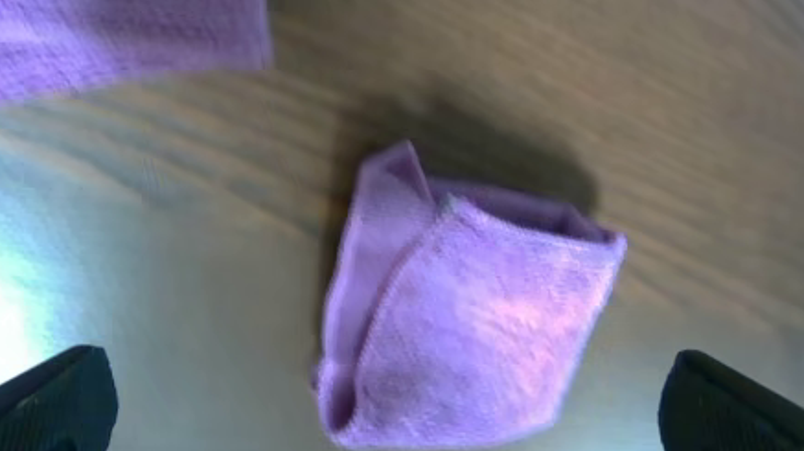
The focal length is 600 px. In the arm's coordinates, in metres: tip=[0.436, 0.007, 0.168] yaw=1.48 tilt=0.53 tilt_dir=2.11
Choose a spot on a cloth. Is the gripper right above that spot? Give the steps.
Cloth: at (477, 267)
Where the gripper would land: (200, 188)
Error right in the image ≈ 0.098 m
Error up in the image ≈ -0.028 m
Image right, in the arm's axes = (cos(yaw), sin(yaw)) = (cos(1.48), sin(1.48)) = (0.091, 0.996)
Image up, in the arm's axes = (-sin(yaw), cos(yaw)) = (-0.996, 0.091)
Move = error right × image right + error up × image up = 0.098 × (0.091, 0.996) + (-0.028) × (-0.996, 0.091) = (0.037, 0.095) m
Target = tip + move = (0.436, 0.007) + (0.037, 0.095) = (0.473, 0.102) m
Length of the move = √(0.037² + 0.095²) = 0.102 m
Lined up (within 0.02 m)? 0.102 ≥ 0.02, so no
